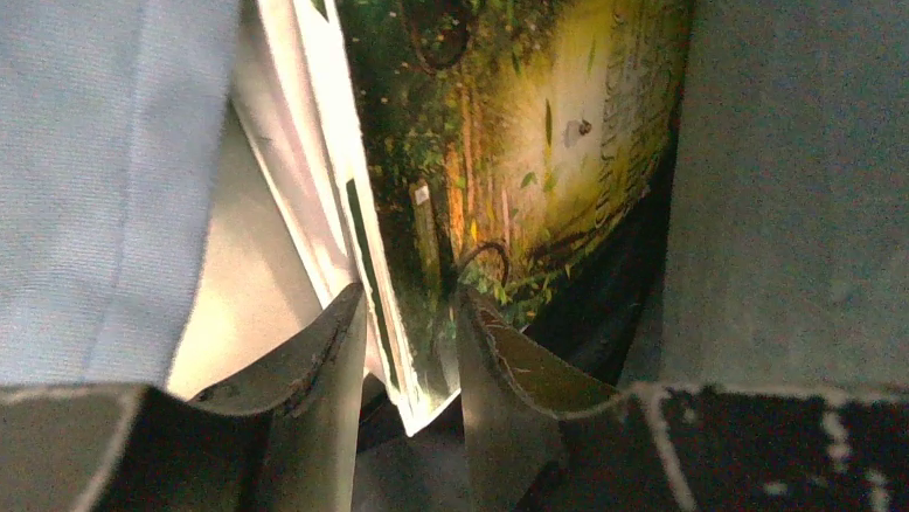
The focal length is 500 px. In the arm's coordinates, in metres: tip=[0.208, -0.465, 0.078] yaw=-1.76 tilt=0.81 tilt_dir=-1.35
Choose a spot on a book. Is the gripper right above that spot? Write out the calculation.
Book: at (504, 126)
Spot straight below the gripper: (410, 293)
Offset right in the image ~ 0.037 m
Offset up in the image ~ 0.043 m
Image right, in the arm's axes = (cos(yaw), sin(yaw)) = (cos(-1.76), sin(-1.76)) = (-0.188, -0.982)
Image up, in the arm's axes = (-sin(yaw), cos(yaw)) = (0.982, -0.188)
Move = offset right * image right + offset up * image up = 0.037 * (-0.188, -0.982) + 0.043 * (0.982, -0.188) = (0.035, -0.044) m
Goal = tip + move = (0.208, -0.465) + (0.035, -0.044) = (0.243, -0.509) m
Distance to move = sqrt(0.035**2 + (-0.044)**2) = 0.056 m
Lined up (within 0.02 m)? 0.056 >= 0.02, so no
